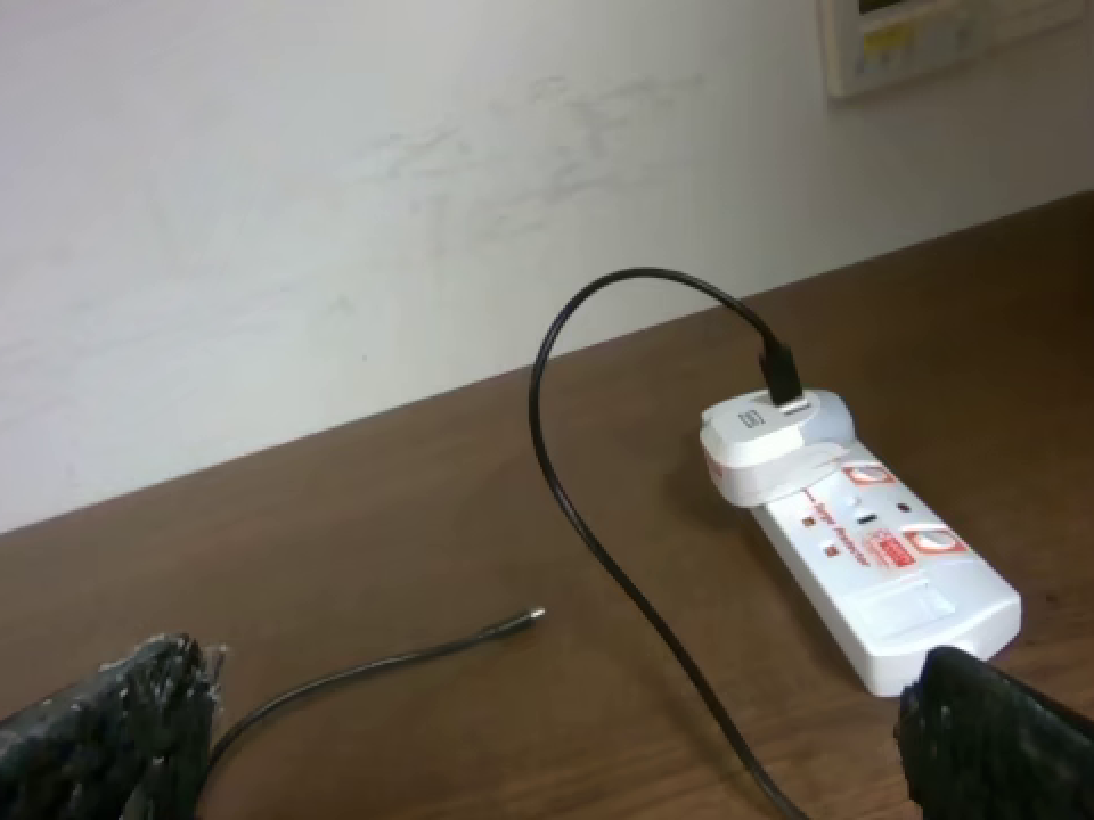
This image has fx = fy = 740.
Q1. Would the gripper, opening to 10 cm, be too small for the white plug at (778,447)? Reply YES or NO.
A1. NO.

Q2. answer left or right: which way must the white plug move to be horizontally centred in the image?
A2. left

